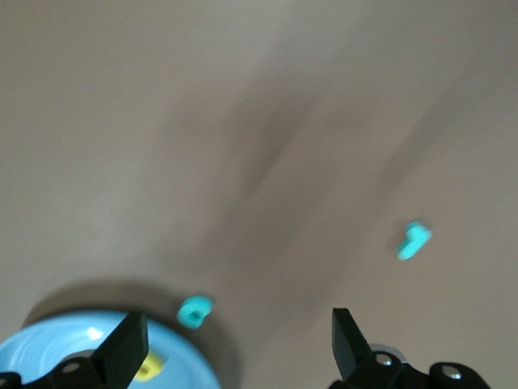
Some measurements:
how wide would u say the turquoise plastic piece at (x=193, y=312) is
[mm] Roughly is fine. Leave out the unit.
22
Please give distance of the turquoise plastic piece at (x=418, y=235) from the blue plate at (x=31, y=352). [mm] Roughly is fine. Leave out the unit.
323
